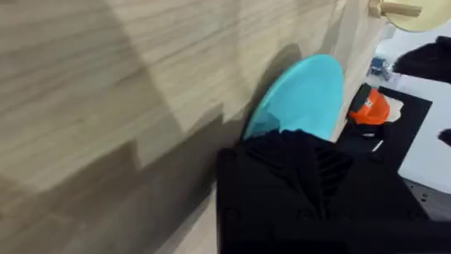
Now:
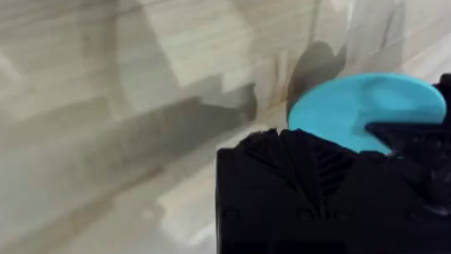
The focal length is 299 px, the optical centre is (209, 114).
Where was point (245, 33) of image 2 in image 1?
[243, 76]
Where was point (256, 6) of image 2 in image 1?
[255, 46]
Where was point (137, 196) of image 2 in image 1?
out of view
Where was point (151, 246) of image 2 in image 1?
out of view
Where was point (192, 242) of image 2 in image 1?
out of view
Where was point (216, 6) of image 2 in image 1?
[224, 50]
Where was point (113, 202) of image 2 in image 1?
out of view
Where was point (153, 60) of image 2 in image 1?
[158, 126]
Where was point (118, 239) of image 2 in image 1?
out of view
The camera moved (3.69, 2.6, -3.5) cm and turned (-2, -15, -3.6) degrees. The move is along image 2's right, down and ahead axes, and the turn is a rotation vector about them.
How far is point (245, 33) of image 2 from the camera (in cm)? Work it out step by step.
Same point in image 1: (243, 76)
Lens distortion: small
Corrected for the turn = (243, 76) rotated by (2, 15, 3.6) degrees = (330, 67)
Shift in x = 330 - 245 = 85 px
Pixels from centre = 330 - 209 = 121 px
Depth = (focal length * move right - pixels from centre * move ahead) / shift = (299 * 3.69 - 121 * (-3.5)) / 85 = (1103.31 - (-423.5)) / 85 = 1526.81 / 85 = 18.0 cm
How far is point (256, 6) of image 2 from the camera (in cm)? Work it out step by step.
Same point in image 1: (255, 46)
Lens distortion: small
Corrected for the turn = (255, 46) rotated by (2, 15, 3.6) degrees = (346, 35)
Shift in x = 346 - 256 = 90 px
Pixels from centre = 346 - 209 = 137 px
Depth = (focal length * move right - pixels from centre * move ahead) / shift = (299 * 3.69 - 137 * (-3.5)) / 90 = (1103.31 - (-479.5)) / 90 = 1582.81 / 90 = 17.6 cm
